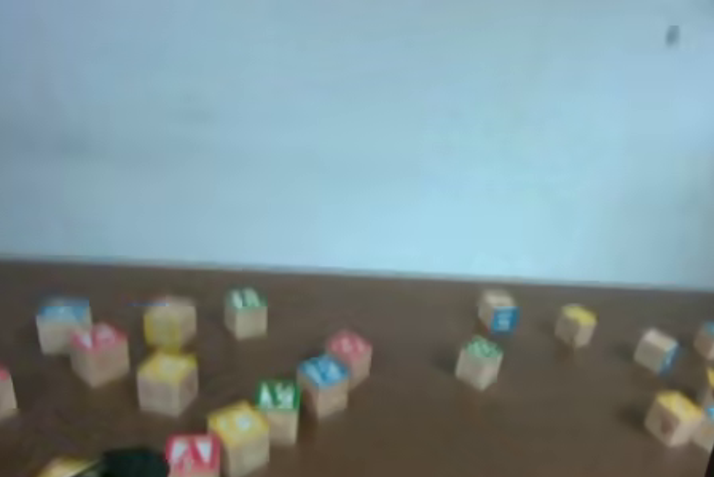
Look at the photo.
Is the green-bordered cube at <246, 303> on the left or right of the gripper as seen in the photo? left
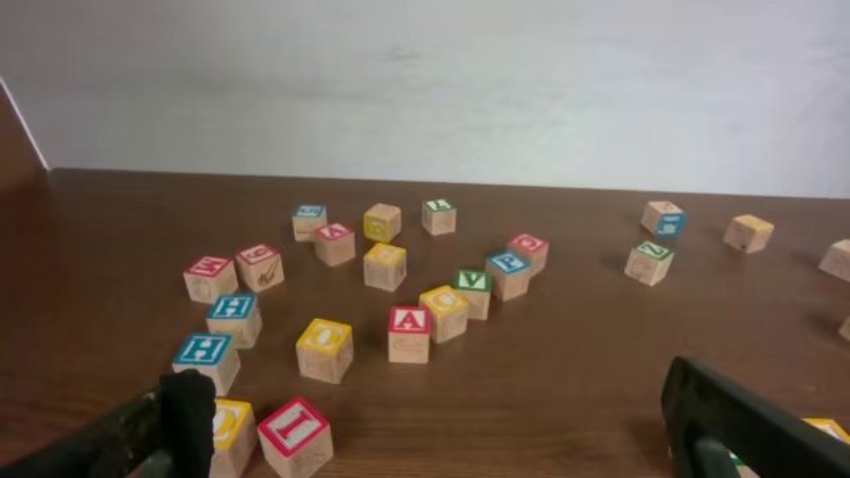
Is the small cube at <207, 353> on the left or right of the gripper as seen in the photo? left
